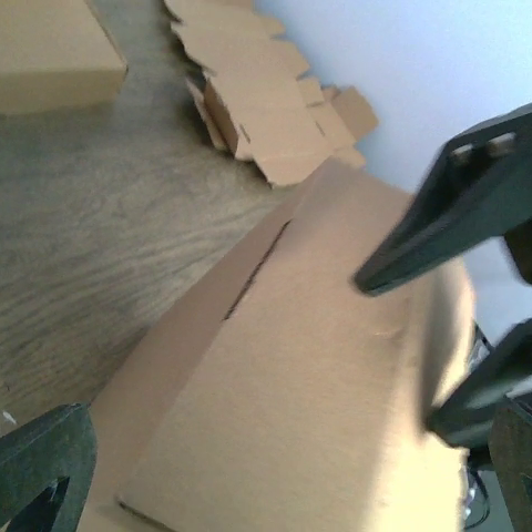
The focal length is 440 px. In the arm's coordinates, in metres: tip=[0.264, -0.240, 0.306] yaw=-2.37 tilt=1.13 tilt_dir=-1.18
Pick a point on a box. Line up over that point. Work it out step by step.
Box: at (265, 409)
Going straight down, the gripper lands at: (222, 448)
Offset right in the image: about 0.013 m
Offset up in the image: about 0.011 m
Image right, in the arm's axes = (cos(yaw), sin(yaw)) = (cos(-2.37), sin(-2.37)) = (-0.717, -0.697)
Image up, in the arm's axes = (-sin(yaw), cos(yaw)) = (0.697, -0.717)
Move = offset right * image right + offset up * image up = 0.013 * (-0.717, -0.697) + 0.011 * (0.697, -0.717) = (-0.002, -0.017) m
Goal = tip + move = (0.264, -0.240) + (-0.002, -0.017) = (0.262, -0.257) m
Distance to move = sqrt((-0.002)^2 + (-0.017)^2) = 0.017 m
Lined up before the move (within 0.02 m)? 0.017 < 0.02, so yes
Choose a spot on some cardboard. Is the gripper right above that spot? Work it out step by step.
Cardboard: at (13, 55)
Going straight down, the gripper lands at: (222, 448)
Offset right in the image: about -0.119 m
Offset up in the image: about 0.336 m
Image right, in the arm's axes = (cos(yaw), sin(yaw)) = (cos(-2.37), sin(-2.37)) = (-0.717, -0.697)
Image up, in the arm's axes = (-sin(yaw), cos(yaw)) = (0.697, -0.717)
Move = offset right * image right + offset up * image up = -0.119 * (-0.717, -0.697) + 0.336 * (0.697, -0.717) = (0.320, -0.158) m
Goal = tip + move = (0.264, -0.240) + (0.320, -0.158) = (0.584, -0.398) m
Distance to move = sqrt(0.320^2 + (-0.158)^2) = 0.357 m
Lined up (within 0.02 m)? 0.357 >= 0.02, so no
